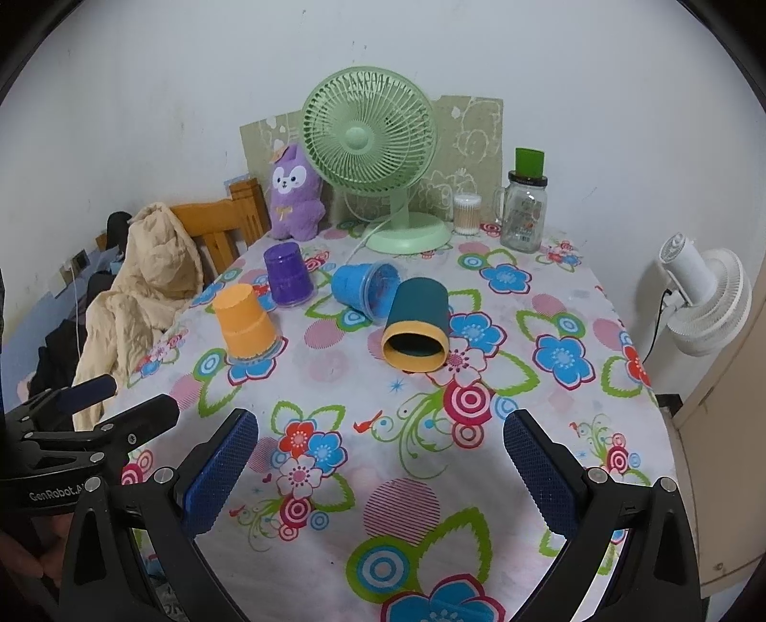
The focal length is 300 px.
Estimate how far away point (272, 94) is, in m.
0.477
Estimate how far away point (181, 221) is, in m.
0.693
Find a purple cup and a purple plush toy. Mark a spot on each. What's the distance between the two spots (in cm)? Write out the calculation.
Purple cup: at (291, 283), depth ≈ 39.3 cm
Purple plush toy: at (296, 210), depth ≈ 56.3 cm
Gap in the image plane ≈ 19.0 cm
Depth gap = 56.3 - 39.3 = 17.0 cm
Distance = sqrt(gap in the image plane^2 + depth gap^2) = sqrt(19.0^2 + 17.0^2) = 25.5 cm
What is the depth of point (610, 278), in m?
0.588
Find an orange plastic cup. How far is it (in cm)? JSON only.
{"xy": [248, 329], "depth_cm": 31.4}
